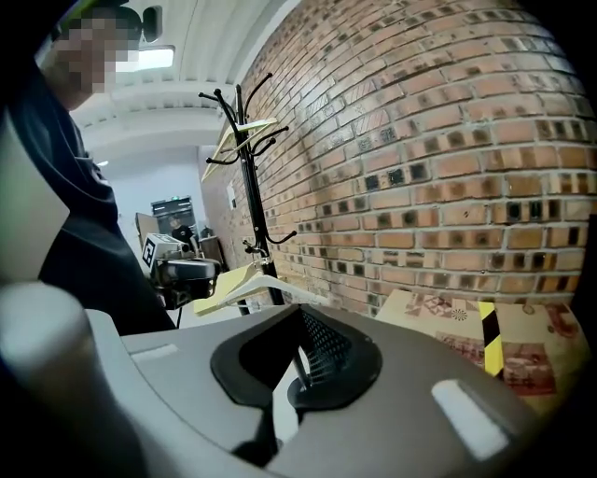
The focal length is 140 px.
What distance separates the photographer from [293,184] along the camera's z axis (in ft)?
2.239

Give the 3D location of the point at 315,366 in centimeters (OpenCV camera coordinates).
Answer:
(1.1, 9.3, 7.8)

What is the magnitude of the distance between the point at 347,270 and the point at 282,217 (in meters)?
0.480

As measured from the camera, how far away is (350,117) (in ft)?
1.230

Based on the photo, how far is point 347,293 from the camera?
580 millimetres

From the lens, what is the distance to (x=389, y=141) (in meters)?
0.318

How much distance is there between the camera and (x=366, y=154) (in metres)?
0.383

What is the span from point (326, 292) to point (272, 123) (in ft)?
2.380

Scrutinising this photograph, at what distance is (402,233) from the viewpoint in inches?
14.25

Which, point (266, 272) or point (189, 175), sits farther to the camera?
point (189, 175)

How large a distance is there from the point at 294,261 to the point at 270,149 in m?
0.699

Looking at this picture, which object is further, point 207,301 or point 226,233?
point 226,233

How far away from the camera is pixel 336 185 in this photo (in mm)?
499

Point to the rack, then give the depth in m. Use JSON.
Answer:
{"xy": [249, 186], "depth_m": 0.476}

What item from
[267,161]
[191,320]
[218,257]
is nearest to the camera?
[267,161]

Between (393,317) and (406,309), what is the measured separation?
51 millimetres

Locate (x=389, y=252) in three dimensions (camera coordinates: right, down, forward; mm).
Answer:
(283, 55, 405)

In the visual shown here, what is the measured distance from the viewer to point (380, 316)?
0.313 meters
